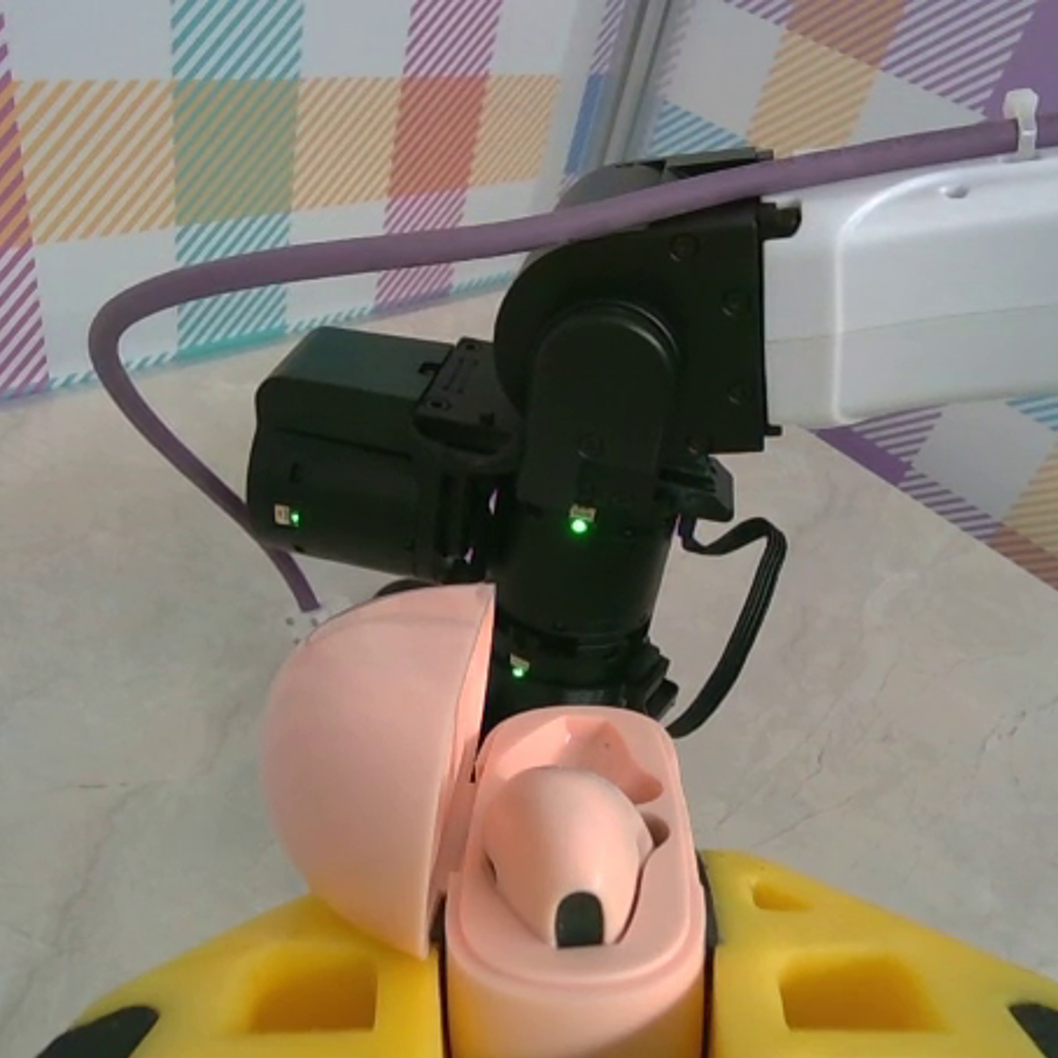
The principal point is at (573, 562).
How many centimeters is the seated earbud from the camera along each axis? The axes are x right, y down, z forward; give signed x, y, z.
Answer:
[0.0, 2.0, 6.5]
